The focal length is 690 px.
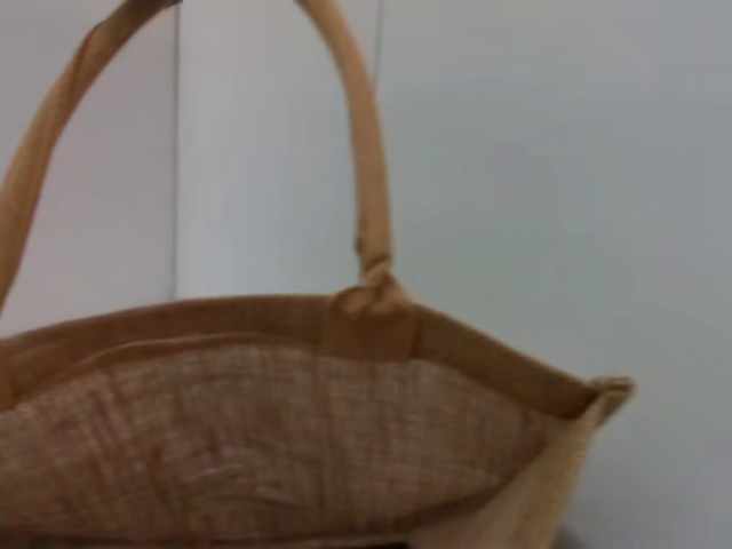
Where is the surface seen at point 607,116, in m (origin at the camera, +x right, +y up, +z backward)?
(0.121, 0.083, -0.362)

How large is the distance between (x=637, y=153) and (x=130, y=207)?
66.2 cm

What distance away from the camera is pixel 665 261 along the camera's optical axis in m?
0.35

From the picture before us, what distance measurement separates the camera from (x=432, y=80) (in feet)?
1.56

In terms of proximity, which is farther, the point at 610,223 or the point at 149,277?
the point at 149,277

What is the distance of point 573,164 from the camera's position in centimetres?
38.6

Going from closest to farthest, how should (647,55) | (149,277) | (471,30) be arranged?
1. (647,55)
2. (471,30)
3. (149,277)

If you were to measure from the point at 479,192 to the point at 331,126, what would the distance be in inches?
9.41

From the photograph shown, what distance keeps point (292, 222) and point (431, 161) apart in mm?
262

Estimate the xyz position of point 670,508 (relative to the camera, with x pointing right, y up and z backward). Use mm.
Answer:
(151, -118, -355)

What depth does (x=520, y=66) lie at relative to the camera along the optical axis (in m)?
0.41

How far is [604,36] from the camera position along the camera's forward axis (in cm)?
36.0

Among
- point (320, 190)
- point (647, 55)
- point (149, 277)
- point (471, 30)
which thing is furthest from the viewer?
point (149, 277)

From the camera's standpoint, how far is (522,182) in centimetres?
41.8

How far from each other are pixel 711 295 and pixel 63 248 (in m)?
0.71

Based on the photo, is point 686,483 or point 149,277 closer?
point 686,483

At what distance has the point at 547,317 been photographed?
0.41 m

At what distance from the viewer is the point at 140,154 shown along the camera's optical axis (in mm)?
834

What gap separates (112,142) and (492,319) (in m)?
0.55

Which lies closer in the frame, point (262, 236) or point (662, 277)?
point (662, 277)

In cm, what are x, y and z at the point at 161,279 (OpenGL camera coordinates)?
(-28.3, -0.5, -92.7)

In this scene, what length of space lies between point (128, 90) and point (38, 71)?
0.306ft

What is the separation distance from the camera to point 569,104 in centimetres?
37.9
